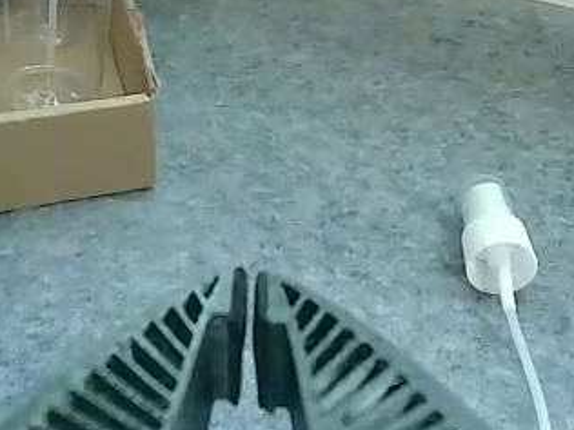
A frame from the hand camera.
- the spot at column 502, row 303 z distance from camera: 26 cm
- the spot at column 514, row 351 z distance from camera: 26 cm
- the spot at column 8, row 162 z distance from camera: 28 cm
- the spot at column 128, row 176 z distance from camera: 30 cm
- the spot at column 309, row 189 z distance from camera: 31 cm
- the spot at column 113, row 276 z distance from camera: 27 cm
